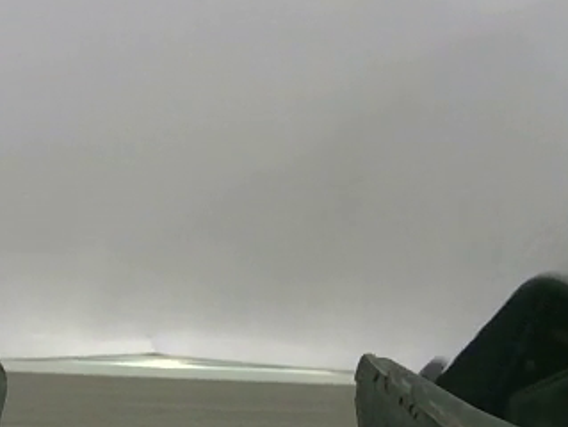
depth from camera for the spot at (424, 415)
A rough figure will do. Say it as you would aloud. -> eleven centimetres
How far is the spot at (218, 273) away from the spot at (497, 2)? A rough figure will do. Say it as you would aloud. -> thirty-five centimetres
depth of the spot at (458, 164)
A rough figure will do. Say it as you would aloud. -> seventy centimetres
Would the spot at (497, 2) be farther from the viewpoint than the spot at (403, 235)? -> no
